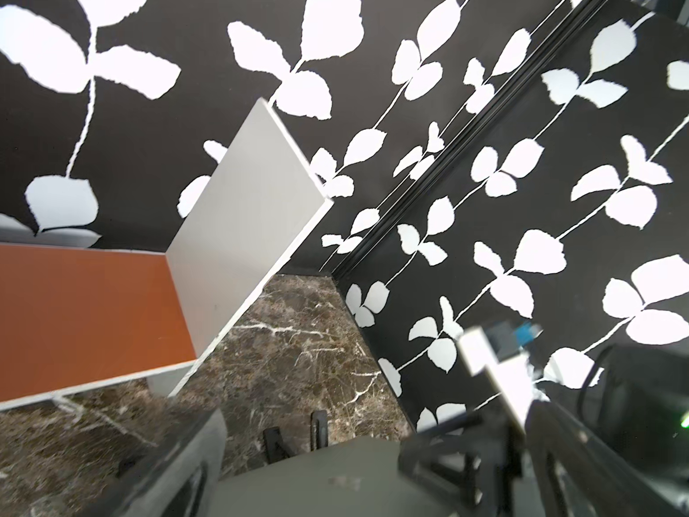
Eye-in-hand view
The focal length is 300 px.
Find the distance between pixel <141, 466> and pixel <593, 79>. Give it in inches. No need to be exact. 35 inches
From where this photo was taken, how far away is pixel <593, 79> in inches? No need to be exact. 24 inches
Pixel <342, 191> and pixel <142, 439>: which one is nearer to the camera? pixel <142, 439>
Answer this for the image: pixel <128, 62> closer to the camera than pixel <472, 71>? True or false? true
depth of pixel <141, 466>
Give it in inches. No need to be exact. 3 inches
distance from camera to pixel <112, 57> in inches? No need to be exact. 14 inches
